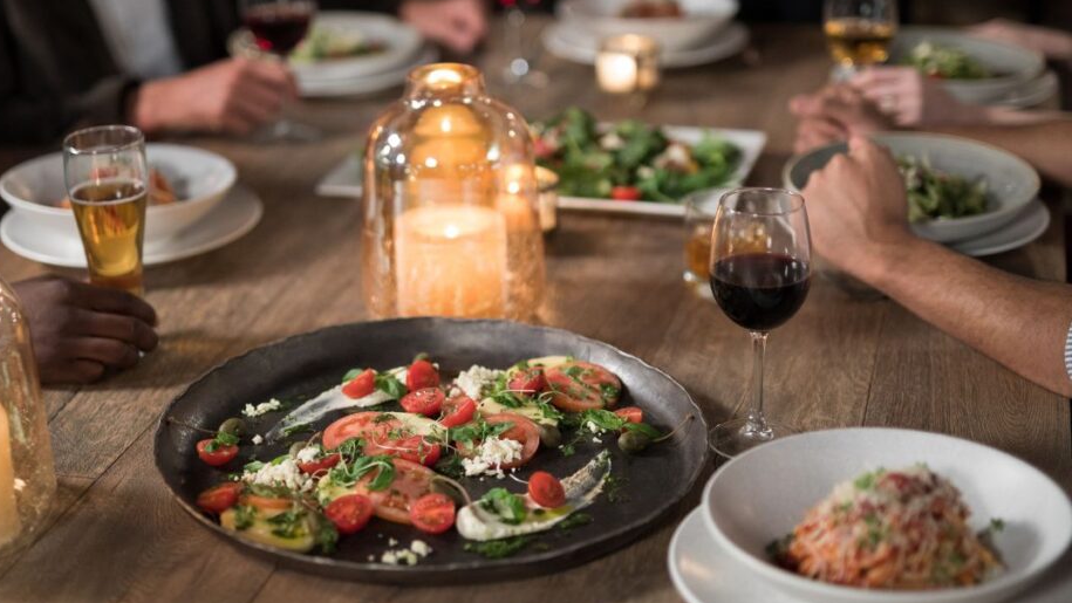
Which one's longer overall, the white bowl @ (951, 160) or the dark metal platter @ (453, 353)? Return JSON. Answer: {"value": "dark metal platter"}
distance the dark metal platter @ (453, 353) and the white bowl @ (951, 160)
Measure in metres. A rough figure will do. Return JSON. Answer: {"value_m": 0.6}
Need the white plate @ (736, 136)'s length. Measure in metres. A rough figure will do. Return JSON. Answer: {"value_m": 0.4}
